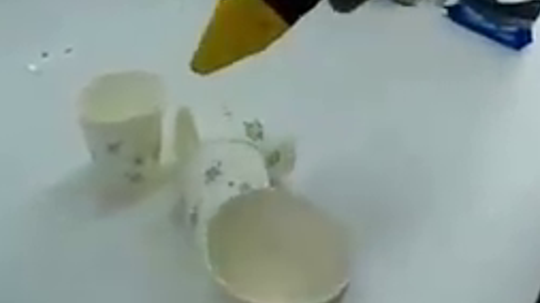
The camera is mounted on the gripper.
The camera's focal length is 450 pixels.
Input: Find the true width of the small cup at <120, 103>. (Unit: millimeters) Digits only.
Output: 58
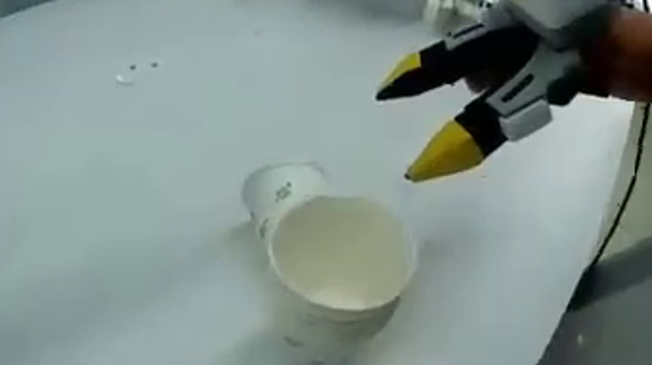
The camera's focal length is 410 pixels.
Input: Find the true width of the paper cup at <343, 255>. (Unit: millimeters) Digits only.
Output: 85
